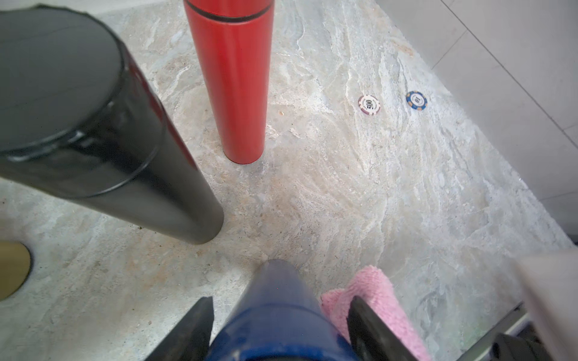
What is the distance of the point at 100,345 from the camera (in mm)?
219

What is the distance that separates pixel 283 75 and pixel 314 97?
0.067m

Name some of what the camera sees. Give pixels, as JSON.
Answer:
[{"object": "dark blue thermos", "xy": [278, 315]}]

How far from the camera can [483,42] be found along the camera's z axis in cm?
37.5

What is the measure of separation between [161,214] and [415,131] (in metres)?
0.407

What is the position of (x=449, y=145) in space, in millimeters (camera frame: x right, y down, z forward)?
(301, -74, 360)

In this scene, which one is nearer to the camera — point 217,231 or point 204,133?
point 217,231

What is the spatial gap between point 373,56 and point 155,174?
1.525 feet

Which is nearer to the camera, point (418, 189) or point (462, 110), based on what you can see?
point (418, 189)

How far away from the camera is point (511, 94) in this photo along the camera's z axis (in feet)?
1.197

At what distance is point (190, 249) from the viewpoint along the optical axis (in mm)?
258

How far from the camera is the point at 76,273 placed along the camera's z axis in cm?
23.7

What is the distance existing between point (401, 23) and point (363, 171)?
1.344 feet

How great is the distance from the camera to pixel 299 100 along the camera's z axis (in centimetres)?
35.0

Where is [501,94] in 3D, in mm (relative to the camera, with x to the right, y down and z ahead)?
(412, -165, 376)

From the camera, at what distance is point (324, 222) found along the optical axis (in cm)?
28.9

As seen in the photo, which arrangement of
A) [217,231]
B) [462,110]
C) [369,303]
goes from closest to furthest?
[369,303] → [217,231] → [462,110]

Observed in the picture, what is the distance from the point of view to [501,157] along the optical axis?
36.7 centimetres
